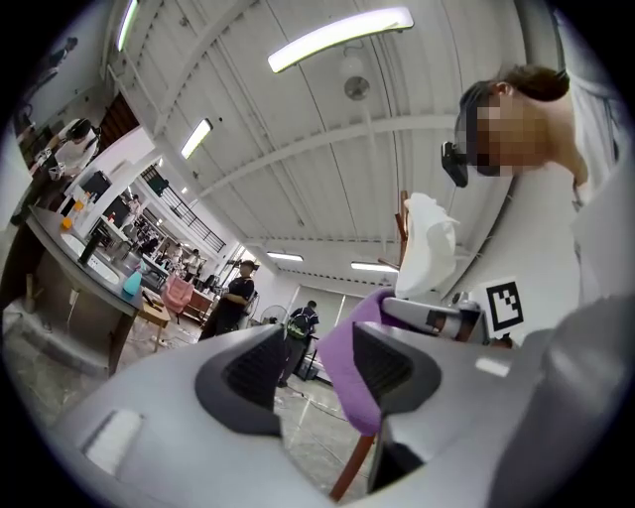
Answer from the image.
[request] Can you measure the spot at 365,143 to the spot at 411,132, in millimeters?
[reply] 493 millimeters.
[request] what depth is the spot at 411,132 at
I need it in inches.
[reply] 44.2 inches.
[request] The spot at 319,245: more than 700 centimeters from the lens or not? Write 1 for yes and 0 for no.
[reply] 0
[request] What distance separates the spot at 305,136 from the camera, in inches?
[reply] 59.8 inches.
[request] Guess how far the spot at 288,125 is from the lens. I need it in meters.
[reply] 1.454 meters.
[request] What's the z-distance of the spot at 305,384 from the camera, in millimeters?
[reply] 2581 millimeters.
